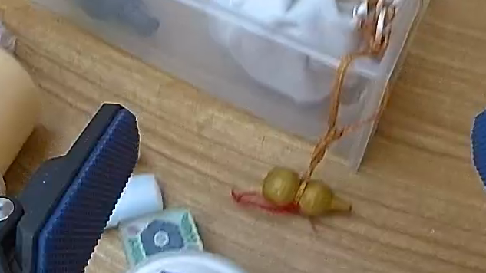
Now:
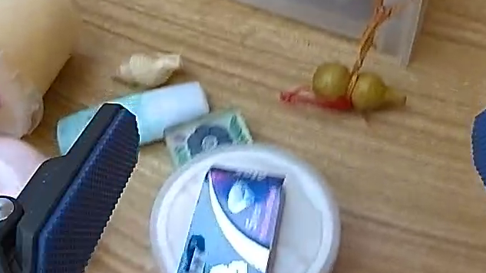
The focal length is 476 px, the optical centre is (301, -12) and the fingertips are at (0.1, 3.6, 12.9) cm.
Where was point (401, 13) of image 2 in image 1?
[354, 128]
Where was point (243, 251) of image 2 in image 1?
out of view
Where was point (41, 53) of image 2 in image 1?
[4, 138]
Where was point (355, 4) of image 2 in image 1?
[311, 110]
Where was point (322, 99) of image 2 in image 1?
[271, 204]
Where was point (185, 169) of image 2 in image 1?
[137, 268]
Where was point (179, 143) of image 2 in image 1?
[132, 236]
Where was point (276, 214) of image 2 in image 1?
out of view
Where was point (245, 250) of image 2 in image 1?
out of view
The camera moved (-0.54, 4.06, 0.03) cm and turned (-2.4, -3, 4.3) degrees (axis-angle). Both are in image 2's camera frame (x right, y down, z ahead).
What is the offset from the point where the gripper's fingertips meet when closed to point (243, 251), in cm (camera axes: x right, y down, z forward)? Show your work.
In image 1: out of view, so can't triangulate
Depth by eye ≈ 12.7 cm
Right of the camera ≈ -1.8 cm
Down from the camera ≈ 8.0 cm
From the fingertips = (right, down, depth) - fingertips = (-1.8, 8.0, 12.7) - (0.1, 3.6, 12.9) = (-1.9, 4.4, -0.2) cm
Between the fingers? no
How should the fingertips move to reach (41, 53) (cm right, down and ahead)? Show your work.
In image 1: (4, 138)
Lens distortion: too large to triangulate
Depth by eye ≈ 19.0 cm
Right of the camera ≈ -11.7 cm
Down from the camera ≈ 2.9 cm
From the fingertips = (right, down, depth) - fingertips = (-11.7, 2.9, 19.0) - (0.1, 3.6, 12.9) = (-11.8, -0.7, 6.1) cm
Between the fingers? no
